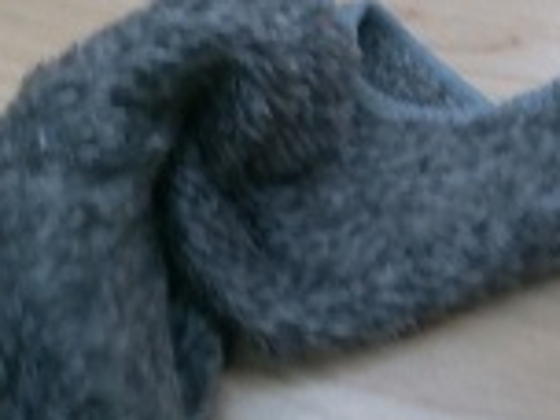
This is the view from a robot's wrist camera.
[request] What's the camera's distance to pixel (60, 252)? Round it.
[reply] 0.16 meters
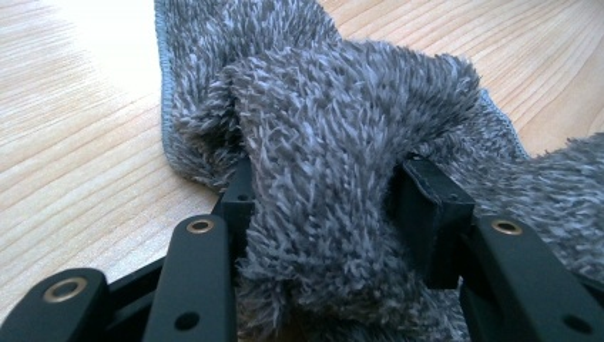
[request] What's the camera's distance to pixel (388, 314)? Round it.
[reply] 0.07 meters
